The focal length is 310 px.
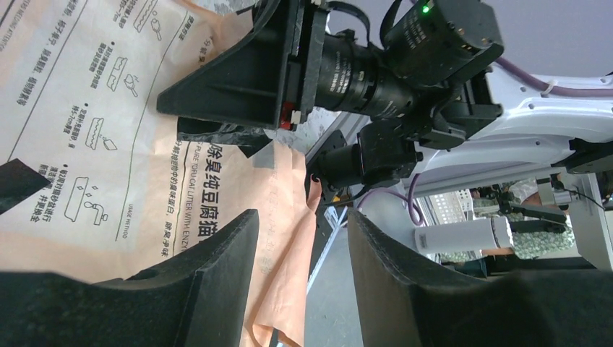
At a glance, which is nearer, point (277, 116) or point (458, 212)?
point (277, 116)

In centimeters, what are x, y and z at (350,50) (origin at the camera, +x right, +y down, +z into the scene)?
(3.3, -9.7, 23.8)

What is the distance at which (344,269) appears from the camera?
48.9 cm

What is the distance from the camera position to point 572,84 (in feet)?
1.012

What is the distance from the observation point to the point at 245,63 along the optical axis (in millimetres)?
212

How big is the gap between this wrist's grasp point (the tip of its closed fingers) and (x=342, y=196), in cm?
37.4

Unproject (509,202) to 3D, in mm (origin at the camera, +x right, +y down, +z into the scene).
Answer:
(793, 100, 1214)

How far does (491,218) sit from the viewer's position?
27.58 inches

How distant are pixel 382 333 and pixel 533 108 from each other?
308mm

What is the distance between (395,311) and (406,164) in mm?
347

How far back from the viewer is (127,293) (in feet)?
0.141

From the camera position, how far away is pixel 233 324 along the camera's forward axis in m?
0.103

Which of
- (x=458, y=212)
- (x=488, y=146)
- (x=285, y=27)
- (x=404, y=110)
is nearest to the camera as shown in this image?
(x=285, y=27)

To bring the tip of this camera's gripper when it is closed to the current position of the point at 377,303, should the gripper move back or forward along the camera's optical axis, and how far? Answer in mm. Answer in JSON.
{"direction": "back", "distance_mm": 59}

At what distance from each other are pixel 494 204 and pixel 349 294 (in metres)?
1.011

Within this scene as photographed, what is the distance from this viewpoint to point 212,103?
0.693 ft

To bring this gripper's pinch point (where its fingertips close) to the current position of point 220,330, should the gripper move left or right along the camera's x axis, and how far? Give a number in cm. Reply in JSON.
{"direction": "left", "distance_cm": 2.2}

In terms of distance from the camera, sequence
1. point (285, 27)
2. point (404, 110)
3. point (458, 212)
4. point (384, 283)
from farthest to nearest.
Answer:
point (458, 212), point (404, 110), point (285, 27), point (384, 283)

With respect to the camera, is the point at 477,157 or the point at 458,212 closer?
the point at 477,157

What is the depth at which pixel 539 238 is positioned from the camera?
1.208 m

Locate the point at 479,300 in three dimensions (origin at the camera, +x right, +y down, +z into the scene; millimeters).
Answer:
(24, 17, 43)

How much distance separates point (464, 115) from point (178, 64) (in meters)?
0.242

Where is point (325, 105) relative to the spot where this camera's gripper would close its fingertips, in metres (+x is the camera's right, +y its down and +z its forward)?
(0.017, -0.078, 0.107)

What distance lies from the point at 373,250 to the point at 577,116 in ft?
1.110

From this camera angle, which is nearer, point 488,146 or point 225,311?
point 225,311

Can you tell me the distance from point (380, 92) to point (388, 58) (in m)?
0.027

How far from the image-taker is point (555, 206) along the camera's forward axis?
0.852 metres
